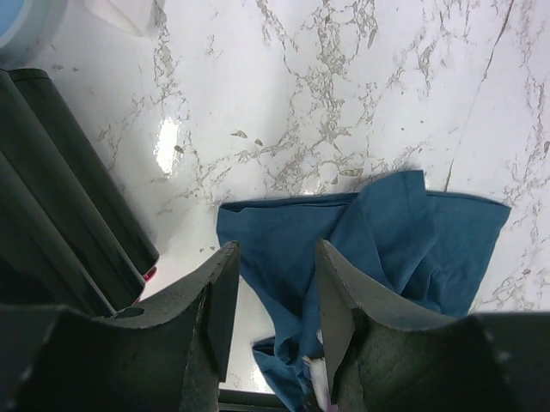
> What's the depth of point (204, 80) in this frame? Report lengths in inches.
12.7
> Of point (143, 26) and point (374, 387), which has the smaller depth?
point (374, 387)
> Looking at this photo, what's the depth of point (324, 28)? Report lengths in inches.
12.8
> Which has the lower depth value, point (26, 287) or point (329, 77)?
point (26, 287)
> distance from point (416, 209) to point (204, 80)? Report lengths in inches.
10.5
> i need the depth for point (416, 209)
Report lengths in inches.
15.1
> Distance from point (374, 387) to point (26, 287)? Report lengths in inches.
7.6
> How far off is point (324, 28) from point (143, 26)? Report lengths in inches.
6.5
